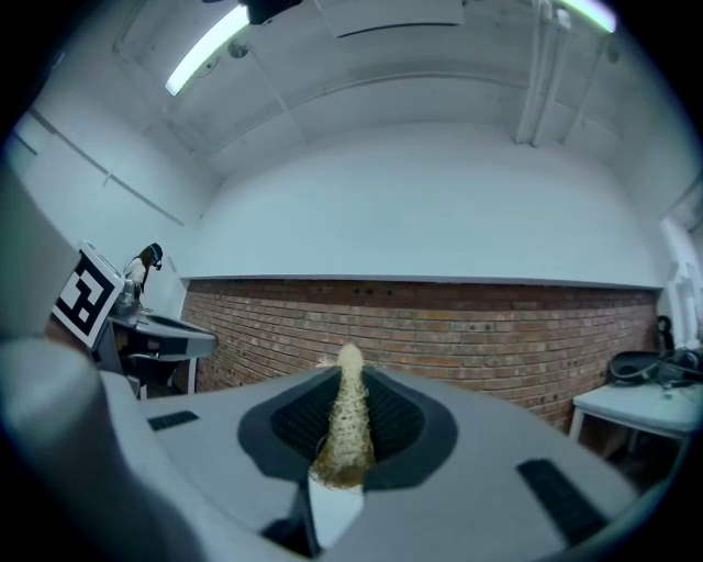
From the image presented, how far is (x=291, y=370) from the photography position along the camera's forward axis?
0.918 metres

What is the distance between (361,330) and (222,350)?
1203 millimetres

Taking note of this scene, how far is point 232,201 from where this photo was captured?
1.584 metres

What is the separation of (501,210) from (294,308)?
1425mm

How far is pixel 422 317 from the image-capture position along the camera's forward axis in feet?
2.708

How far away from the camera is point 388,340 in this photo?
83.6 centimetres

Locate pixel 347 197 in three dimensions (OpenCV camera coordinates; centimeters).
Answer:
(-3.7, -59.0, 104.4)

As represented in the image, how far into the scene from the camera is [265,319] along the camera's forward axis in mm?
1090

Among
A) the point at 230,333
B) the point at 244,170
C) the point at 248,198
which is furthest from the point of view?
the point at 244,170

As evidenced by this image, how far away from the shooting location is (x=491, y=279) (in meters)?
0.677

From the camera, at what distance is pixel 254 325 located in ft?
3.617

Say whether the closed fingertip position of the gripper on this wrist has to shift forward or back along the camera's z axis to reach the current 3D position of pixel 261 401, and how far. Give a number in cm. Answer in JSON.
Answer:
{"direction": "back", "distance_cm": 4.9}

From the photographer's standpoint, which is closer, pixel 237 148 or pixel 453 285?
pixel 453 285

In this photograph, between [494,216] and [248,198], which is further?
[248,198]

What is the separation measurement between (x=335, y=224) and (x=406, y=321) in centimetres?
70.8

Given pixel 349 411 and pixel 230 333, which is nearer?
pixel 349 411

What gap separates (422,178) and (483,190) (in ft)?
1.324

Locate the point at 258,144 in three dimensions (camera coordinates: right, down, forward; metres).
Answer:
(-1.171, -1.735, 1.525)

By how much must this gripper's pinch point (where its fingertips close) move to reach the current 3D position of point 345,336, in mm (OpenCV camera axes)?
(-36, 242, 798)

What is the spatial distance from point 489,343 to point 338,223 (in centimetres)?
108.4

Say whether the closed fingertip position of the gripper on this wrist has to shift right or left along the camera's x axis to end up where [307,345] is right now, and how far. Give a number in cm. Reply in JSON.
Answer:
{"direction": "left", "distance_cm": 27.2}

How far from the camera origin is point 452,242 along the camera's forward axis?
0.766 metres

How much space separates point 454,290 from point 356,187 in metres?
0.913

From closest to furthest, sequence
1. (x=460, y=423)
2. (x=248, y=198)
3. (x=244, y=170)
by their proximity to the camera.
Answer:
1. (x=460, y=423)
2. (x=248, y=198)
3. (x=244, y=170)

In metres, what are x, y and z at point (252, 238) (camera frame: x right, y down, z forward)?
(-0.825, -0.371, 1.207)

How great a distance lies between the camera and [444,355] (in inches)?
28.90

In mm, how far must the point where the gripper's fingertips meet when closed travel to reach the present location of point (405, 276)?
741
